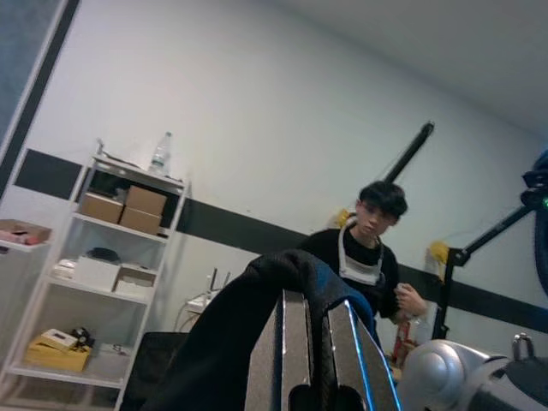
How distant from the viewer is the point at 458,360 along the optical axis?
360mm

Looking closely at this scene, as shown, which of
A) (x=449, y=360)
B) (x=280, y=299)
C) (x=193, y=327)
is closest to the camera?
(x=280, y=299)

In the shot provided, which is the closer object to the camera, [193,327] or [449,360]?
[193,327]

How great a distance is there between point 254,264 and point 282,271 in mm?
16

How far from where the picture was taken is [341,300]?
9.3 cm

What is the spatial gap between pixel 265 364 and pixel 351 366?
0.018 metres

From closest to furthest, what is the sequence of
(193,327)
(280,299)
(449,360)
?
(280,299) < (193,327) < (449,360)

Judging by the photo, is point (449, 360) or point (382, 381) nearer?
point (382, 381)

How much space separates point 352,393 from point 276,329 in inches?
0.86

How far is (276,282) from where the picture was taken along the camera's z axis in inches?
4.49

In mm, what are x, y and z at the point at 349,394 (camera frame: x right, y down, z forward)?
(15, 39, 71)

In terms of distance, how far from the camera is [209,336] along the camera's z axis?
0.125m

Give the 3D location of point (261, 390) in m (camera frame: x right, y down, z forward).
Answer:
(-0.003, 0.038, 0.070)

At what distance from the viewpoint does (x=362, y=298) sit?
0.116 meters

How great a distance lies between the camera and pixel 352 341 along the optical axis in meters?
0.078

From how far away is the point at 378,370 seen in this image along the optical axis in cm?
7.1

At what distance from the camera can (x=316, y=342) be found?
0.084m

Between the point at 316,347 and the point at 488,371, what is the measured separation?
33.5cm

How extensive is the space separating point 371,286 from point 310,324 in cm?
133.3

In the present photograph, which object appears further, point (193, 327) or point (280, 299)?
point (193, 327)

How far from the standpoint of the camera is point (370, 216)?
50.02 inches

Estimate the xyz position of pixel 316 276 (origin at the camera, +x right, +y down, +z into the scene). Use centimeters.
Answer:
(1.1, 2.1, 10.3)
